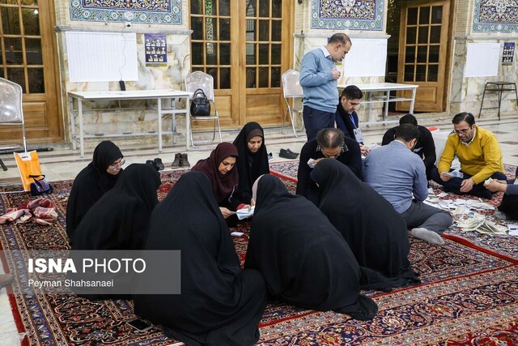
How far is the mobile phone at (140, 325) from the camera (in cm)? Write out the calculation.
Edge pixels: (130, 320), (149, 329)
Physical span parallel to the image plane ≈ 8.8 cm
Apparent span = √((149 - 130)² + (329 - 320)²) = 21 px
Focal length ≈ 560 px
Distance from the camera = focal length × physical span / apparent span = 560 × 8.8 / 21 = 234.7 cm
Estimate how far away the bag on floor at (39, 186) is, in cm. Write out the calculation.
Edge pixels: (29, 187), (52, 187)
Physical span parallel to the image plane ≈ 17.8 cm
Apparent span = 52 - 29 = 23 px
Distance from the camera = focal length × physical span / apparent span = 560 × 17.8 / 23 = 433.4 cm
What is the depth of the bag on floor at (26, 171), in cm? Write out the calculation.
Edge pixels: (19, 152), (29, 191)
Physical span parallel to the image plane ≈ 31.7 cm
Apparent span = √((29 - 19)² + (191 - 152)²) = 40 px
Distance from the camera = focal length × physical span / apparent span = 560 × 31.7 / 40 = 443.8 cm
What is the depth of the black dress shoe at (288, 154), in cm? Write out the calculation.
Edge pixels: (279, 152), (297, 156)
Physical span parallel to the image plane ≈ 20.3 cm
Apparent span = √((297 - 279)² + (156 - 152)²) = 18 px
Distance from the camera = focal length × physical span / apparent span = 560 × 20.3 / 18 = 631.6 cm
